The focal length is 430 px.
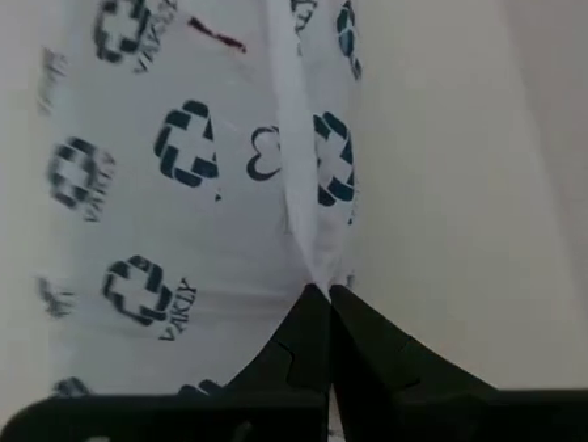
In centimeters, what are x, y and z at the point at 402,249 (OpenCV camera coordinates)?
(4.2, 1.1, 16.5)

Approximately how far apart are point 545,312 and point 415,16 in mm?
128

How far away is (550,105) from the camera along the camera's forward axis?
0.175 meters

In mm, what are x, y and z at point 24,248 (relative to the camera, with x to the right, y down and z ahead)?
(-106, 11, 163)

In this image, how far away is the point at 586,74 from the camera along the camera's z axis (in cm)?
17.7

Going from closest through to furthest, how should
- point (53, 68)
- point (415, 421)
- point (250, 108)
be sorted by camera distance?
1. point (415, 421)
2. point (250, 108)
3. point (53, 68)

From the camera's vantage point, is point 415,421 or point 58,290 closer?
point 415,421

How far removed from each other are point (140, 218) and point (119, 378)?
0.182 ft

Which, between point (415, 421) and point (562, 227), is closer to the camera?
point (415, 421)

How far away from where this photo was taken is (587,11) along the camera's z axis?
0.586ft

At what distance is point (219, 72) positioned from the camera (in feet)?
0.429

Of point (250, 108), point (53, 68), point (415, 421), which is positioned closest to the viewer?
point (415, 421)

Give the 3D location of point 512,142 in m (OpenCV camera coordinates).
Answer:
(0.087, -0.031, 0.171)

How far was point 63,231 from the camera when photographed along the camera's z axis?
0.159 metres

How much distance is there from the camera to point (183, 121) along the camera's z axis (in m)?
0.133

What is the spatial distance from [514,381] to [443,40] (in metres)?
0.137

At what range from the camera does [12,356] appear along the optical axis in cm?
15.9

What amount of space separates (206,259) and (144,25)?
8.0 cm

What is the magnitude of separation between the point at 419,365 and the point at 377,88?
0.131 m

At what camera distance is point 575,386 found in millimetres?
164

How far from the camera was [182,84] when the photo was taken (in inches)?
5.27

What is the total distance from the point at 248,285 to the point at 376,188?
0.237 ft

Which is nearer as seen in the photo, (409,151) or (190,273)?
(190,273)
